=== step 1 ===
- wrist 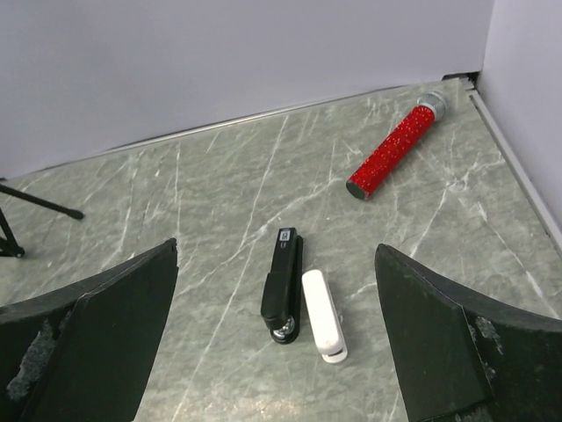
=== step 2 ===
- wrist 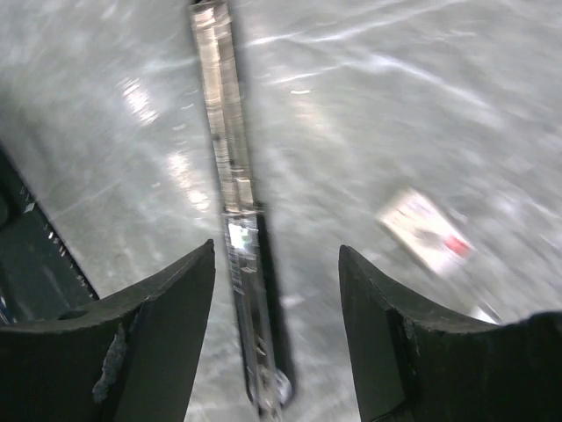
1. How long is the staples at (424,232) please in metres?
0.060 m
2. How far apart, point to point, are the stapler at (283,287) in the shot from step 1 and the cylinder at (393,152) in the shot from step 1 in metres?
0.264 m
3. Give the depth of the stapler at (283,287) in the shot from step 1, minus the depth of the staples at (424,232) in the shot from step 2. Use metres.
0.180 m
